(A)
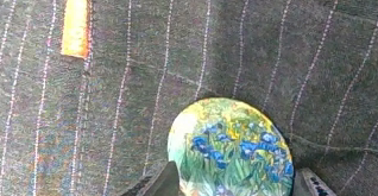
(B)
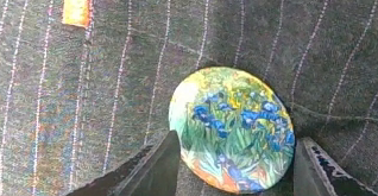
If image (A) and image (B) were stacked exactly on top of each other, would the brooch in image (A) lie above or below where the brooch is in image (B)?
below
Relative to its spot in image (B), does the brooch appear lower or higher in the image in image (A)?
lower
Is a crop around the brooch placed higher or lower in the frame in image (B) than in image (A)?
higher
